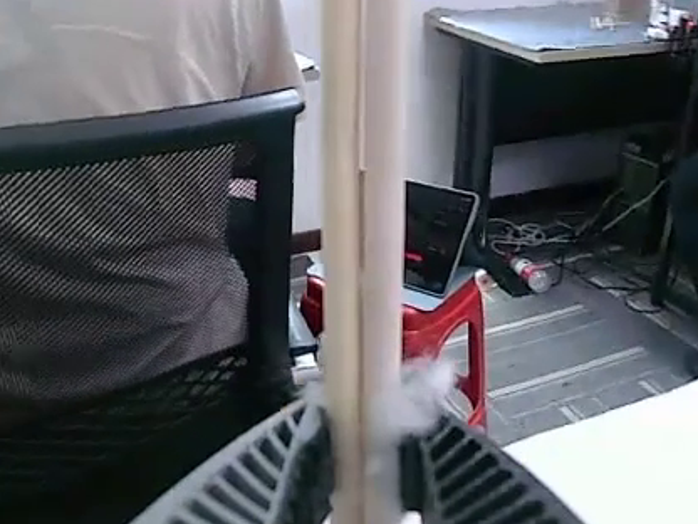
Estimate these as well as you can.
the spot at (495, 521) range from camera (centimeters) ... 9.8
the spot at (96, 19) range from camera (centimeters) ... 62.1
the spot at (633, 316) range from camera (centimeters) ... 218.3
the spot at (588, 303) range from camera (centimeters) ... 225.4
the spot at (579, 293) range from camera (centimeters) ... 230.6
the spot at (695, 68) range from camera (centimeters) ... 198.4
